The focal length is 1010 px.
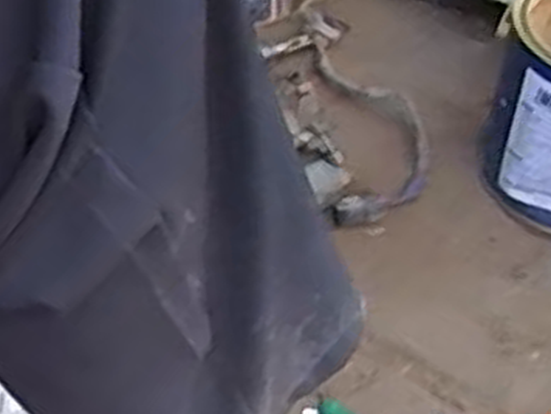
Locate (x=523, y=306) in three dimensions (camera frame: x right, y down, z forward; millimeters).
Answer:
(191, 76, 770)

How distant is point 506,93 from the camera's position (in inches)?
30.58

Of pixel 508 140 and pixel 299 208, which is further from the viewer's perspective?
pixel 508 140

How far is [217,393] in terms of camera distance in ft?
1.39

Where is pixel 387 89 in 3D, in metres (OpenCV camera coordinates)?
(0.102, -0.107, 0.921)

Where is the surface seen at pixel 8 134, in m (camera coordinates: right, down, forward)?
(-0.074, -0.020, 0.285)

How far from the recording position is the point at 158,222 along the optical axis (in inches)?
13.11

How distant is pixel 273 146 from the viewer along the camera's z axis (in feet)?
1.36

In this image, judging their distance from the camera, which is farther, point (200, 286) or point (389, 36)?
point (389, 36)

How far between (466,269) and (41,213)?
533 mm

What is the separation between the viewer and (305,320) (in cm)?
47.1

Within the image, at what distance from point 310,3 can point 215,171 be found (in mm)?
689

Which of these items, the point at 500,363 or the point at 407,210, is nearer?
the point at 500,363

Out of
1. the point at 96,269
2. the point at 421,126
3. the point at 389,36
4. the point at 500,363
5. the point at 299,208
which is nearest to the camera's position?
the point at 96,269

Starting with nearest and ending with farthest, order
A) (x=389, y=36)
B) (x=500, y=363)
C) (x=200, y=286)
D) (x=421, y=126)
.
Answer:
(x=200, y=286) < (x=500, y=363) < (x=421, y=126) < (x=389, y=36)

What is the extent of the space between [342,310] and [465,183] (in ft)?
1.28

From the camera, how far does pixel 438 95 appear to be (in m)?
0.94

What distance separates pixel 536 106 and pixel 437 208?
0.445 ft

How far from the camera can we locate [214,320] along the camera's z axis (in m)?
0.41

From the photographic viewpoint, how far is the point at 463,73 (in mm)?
947

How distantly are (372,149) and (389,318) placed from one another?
180 millimetres

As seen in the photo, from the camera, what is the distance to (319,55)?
0.95 meters

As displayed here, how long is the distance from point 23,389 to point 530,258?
0.50 meters
